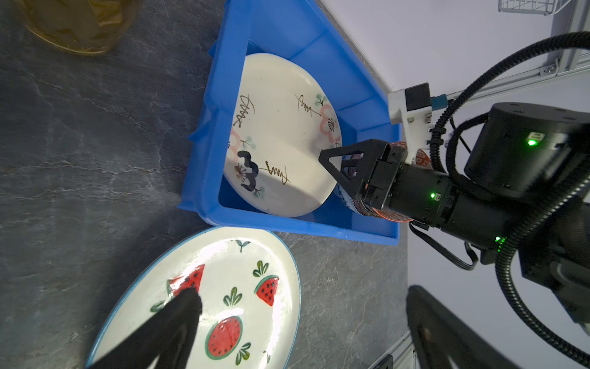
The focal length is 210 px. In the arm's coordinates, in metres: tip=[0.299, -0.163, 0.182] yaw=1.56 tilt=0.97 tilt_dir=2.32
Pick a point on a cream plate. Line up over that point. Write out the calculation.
Cream plate: pixel (238, 263)
Where the gripper would land: (185, 258)
Gap right in the picture ~ 0.057 m
Gap up in the picture ~ -0.014 m
Picture right, in the arm's axes = (cos(yaw), sin(yaw)) = (cos(1.56), sin(1.56)) = (0.011, 1.000)
Picture up, in the arm's axes = (-sin(yaw), cos(yaw)) = (-1.000, 0.011)
Move = gap right * picture right + gap up * picture up = 0.057 * (0.011, 1.000) + (-0.014) * (-1.000, 0.011) = (0.015, 0.057) m
New position = tip + move = (0.299, -0.163) + (0.015, 0.057) = (0.314, -0.106) m
Length of the move = sqrt(0.015**2 + 0.057**2) = 0.059 m
Lined up before the move (within 0.02 m)? 0.059 >= 0.02, so no
